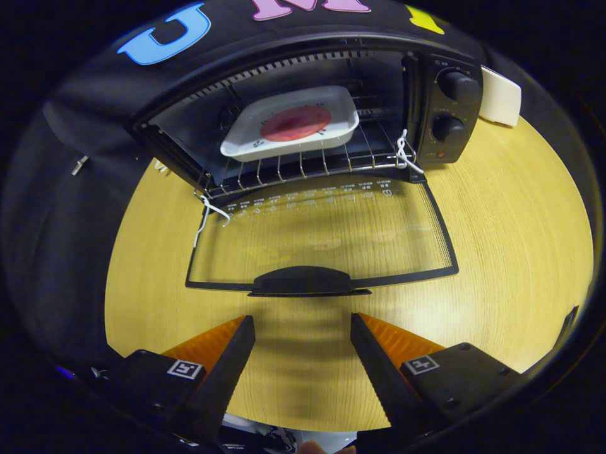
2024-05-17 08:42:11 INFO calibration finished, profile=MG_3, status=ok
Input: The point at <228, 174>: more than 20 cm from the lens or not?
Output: yes
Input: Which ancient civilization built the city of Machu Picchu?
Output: The Inca
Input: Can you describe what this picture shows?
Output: A two-fingered gripper with orange inner surfaces points toward a black toaster oven whose door is open, with a white dish holding a reddish item on its rack.
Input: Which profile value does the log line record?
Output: MG_3
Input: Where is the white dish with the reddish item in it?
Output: The white dish is on the wire rack inside the open toaster oven.
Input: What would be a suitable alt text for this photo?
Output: A fisheye view of a gripper facing an open toaster oven on a wooden table.
